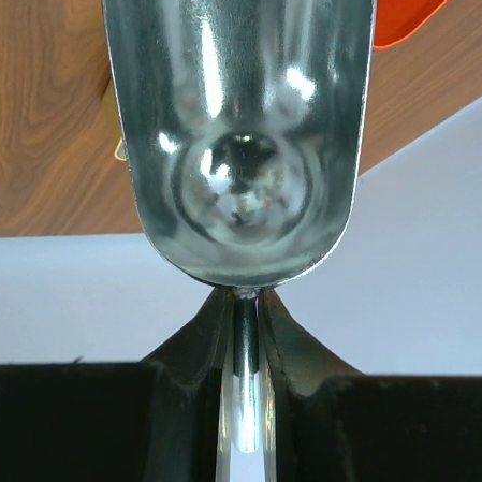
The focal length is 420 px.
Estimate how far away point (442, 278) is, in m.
0.639
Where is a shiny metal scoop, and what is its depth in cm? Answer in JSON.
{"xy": [239, 62], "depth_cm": 9.0}
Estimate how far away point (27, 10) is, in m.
0.250
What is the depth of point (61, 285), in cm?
59.0
